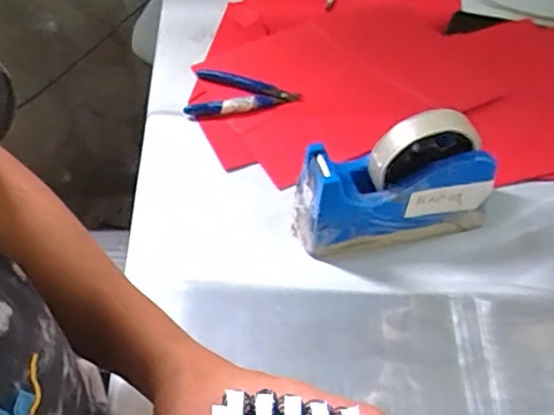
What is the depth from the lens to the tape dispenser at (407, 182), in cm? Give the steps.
Edge pixels: (295, 197), (496, 161)
True span across the view ~ 17.1 cm
Span in pixels = sqrt((496 - 295)**2 + (197 - 161)**2) = 204 px
Focal length ~ 600 px
Distance from the camera = focal length * true span / span in pixels = 600 * 17.1 / 204 = 50.3 cm
